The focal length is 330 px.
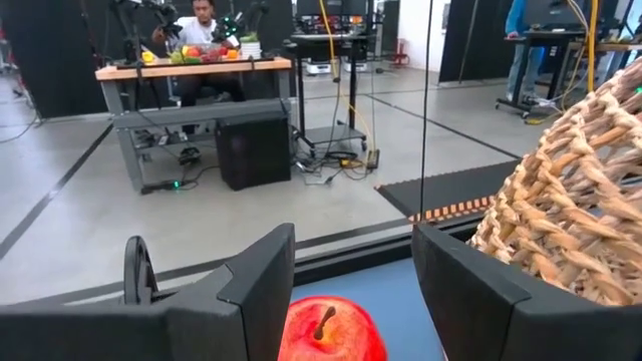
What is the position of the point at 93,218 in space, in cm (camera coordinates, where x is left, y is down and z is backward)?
(143.5, 21.8, -200.7)

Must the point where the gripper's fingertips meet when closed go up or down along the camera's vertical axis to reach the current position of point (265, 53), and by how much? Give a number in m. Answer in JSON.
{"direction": "up", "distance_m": 0.979}

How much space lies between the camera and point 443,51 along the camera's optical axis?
4630mm

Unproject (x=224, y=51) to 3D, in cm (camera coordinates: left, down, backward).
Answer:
(74.0, -97.7, -240.3)

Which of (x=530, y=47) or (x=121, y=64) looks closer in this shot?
(x=121, y=64)

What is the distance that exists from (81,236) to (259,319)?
2.248 metres

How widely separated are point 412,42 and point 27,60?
5.076 metres

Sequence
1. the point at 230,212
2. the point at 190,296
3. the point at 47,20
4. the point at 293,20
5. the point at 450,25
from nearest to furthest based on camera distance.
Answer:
the point at 190,296, the point at 230,212, the point at 293,20, the point at 47,20, the point at 450,25

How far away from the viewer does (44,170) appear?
2.615m

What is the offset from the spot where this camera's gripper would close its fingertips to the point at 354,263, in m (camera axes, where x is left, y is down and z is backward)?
(-0.020, 0.058, -0.204)

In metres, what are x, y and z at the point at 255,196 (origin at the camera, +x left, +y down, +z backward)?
(0.471, 0.089, -2.236)

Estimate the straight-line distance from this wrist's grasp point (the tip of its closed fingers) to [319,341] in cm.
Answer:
9.2

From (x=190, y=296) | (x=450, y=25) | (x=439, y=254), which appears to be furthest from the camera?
(x=450, y=25)

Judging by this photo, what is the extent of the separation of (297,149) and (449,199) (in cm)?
134.3

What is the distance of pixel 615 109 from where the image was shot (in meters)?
0.163

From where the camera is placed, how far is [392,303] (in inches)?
11.00

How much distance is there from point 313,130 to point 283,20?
0.957 meters

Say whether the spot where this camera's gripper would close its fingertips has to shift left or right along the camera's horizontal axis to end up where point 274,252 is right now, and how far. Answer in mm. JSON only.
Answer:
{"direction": "left", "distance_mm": 23}

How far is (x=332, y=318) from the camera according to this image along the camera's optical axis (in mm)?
179

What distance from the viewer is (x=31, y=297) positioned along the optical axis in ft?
4.681

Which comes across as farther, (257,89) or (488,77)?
(488,77)

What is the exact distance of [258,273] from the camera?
70 mm

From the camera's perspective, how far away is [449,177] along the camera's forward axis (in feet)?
7.698

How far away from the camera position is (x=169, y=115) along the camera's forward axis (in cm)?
224.1

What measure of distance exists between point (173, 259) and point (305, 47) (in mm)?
1857

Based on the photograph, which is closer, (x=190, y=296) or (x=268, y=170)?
(x=190, y=296)

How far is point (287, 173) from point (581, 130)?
235.8 cm
